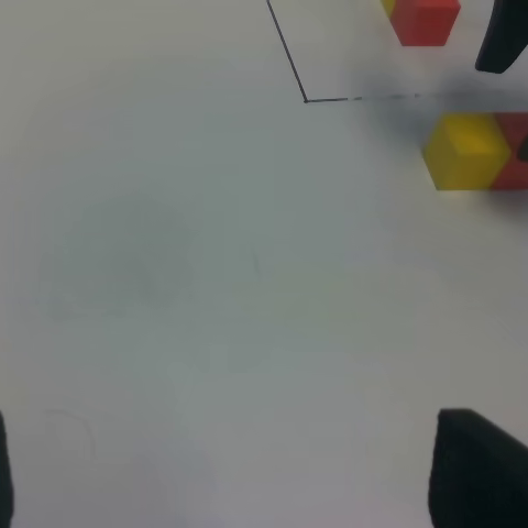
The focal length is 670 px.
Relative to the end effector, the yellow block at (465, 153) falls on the right.
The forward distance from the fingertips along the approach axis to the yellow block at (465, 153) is 34.9 centimeters.
